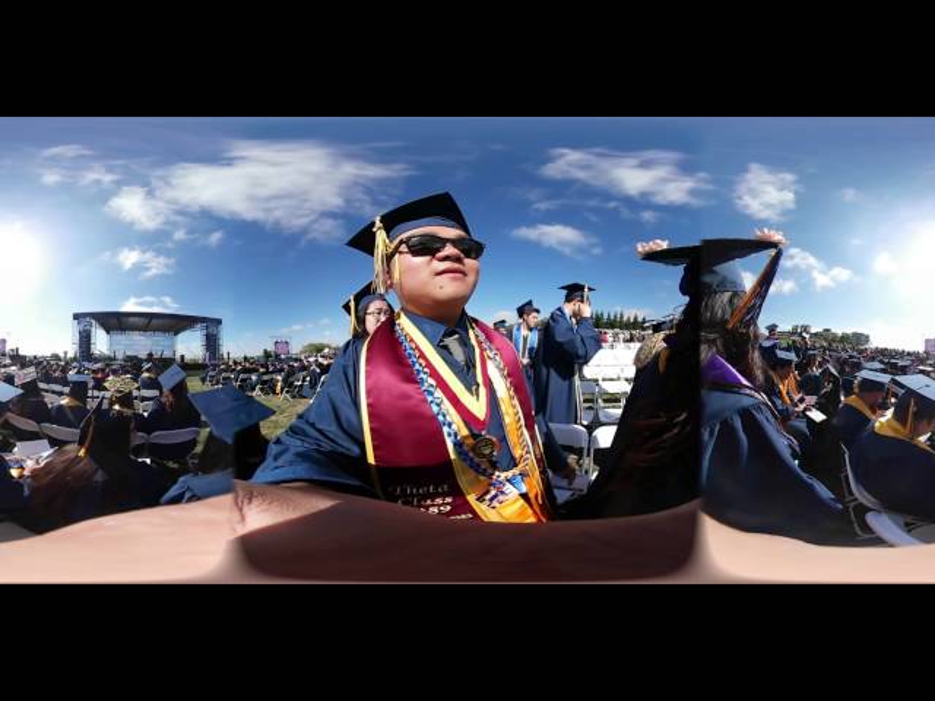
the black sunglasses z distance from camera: 129 centimeters
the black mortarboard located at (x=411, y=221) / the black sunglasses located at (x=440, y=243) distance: 9 centimeters
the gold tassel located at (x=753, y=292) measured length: 23 centimeters
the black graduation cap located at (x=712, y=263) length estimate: 32 centimeters
